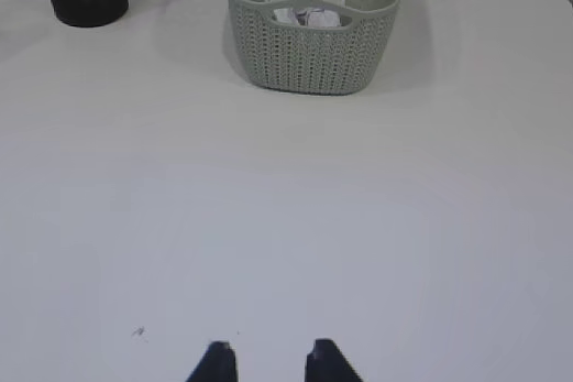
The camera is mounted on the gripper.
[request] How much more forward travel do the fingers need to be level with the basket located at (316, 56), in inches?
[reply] 15.5
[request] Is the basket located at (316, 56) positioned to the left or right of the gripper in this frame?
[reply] right
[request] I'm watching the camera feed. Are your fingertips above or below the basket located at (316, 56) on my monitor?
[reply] below
